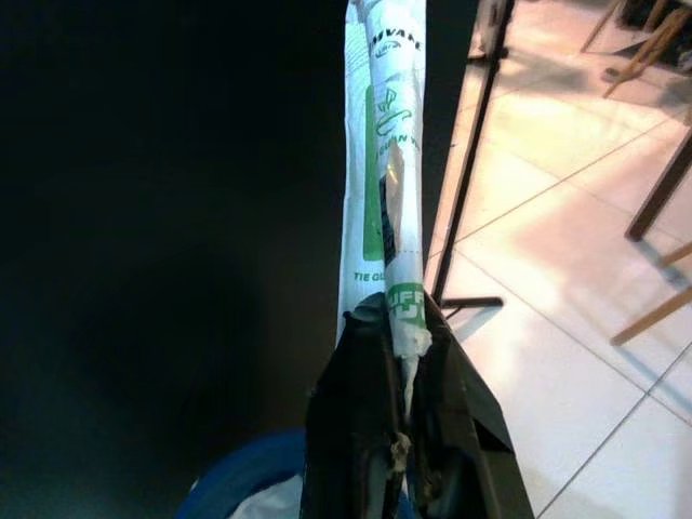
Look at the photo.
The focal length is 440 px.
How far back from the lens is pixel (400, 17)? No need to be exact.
It's 10 centimetres away.
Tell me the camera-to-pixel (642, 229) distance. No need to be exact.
The camera is 114 centimetres from pixel (642, 229).
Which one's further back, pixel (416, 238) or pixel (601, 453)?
Pixel (601, 453), it's more distant.
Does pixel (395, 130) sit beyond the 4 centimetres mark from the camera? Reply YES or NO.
YES.
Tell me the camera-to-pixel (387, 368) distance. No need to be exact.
Its depth is about 7 centimetres.
